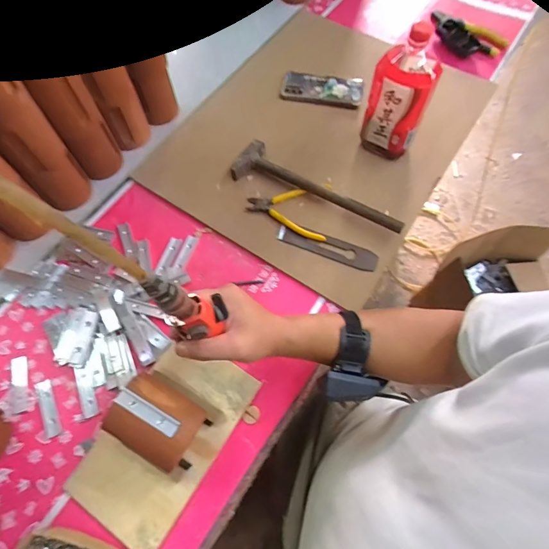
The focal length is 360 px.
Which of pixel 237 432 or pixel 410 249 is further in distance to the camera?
pixel 410 249

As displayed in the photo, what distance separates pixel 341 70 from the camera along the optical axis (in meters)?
0.783

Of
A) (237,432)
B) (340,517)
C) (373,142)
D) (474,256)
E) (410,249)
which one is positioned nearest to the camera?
(340,517)

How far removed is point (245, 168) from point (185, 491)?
1.640 ft

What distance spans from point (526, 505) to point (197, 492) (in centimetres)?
37.8

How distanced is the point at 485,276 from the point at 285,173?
79.0 centimetres

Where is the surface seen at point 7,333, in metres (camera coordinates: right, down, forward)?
(-0.404, 0.090, 0.545)

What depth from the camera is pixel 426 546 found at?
249 mm

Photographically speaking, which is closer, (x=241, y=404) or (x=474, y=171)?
(x=241, y=404)

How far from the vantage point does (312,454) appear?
1.702 feet

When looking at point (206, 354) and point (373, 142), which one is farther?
point (373, 142)

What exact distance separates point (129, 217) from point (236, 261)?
21.0 cm

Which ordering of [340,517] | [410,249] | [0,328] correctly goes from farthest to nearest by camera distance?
[410,249] → [0,328] → [340,517]

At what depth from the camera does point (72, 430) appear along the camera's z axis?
493mm

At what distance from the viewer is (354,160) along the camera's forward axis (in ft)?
2.150

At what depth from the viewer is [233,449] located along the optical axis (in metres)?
0.477

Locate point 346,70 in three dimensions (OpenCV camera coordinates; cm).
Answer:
(15.6, -44.4, 78.3)

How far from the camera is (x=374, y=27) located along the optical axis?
805 mm

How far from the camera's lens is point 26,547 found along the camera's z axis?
40.2 cm

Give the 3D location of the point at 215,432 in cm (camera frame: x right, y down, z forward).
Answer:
(-7.9, 21.3, 48.5)

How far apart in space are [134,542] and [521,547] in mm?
421

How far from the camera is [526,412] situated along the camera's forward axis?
0.798 ft

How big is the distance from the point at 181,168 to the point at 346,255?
0.334 m
